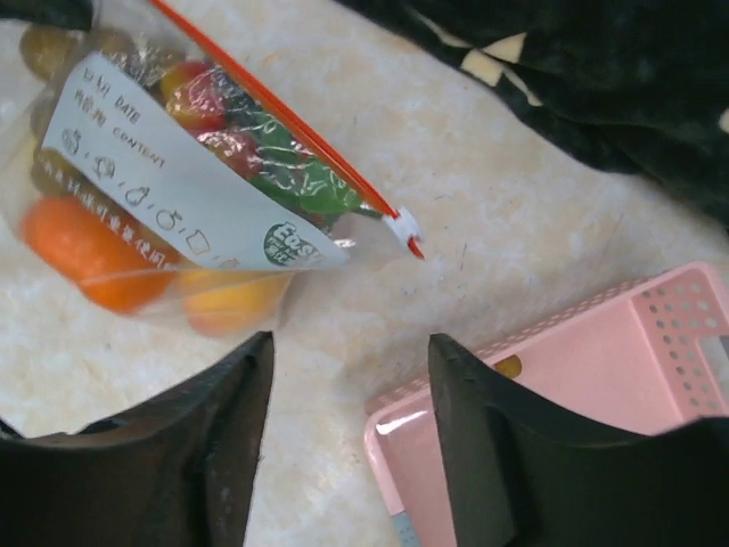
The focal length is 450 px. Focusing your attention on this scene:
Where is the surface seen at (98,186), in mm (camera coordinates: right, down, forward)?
(-118, -40, 196)

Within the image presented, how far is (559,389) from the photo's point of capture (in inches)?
15.34

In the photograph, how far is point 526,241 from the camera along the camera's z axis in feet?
1.32

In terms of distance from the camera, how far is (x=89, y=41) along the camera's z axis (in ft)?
0.60

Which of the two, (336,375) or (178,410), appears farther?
(336,375)

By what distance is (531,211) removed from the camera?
1.338 feet

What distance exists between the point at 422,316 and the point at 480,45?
9.41 inches

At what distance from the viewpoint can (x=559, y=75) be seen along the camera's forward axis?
0.38 metres

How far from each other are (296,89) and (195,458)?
0.37 m

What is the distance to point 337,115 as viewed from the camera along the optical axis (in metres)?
0.39

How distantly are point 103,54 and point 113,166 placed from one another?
1.75 inches

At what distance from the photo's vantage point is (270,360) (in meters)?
0.14

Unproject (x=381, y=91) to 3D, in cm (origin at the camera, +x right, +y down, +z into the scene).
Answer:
(1.5, -16.6, 39.8)

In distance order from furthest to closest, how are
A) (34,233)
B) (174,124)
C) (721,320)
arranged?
(721,320) → (34,233) → (174,124)

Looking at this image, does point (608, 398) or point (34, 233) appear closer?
point (34, 233)

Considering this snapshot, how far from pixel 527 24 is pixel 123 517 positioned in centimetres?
40.6

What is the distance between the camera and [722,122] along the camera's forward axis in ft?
1.01

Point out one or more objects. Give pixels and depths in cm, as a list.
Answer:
- orange fruit [85,252]: 23.5 cm
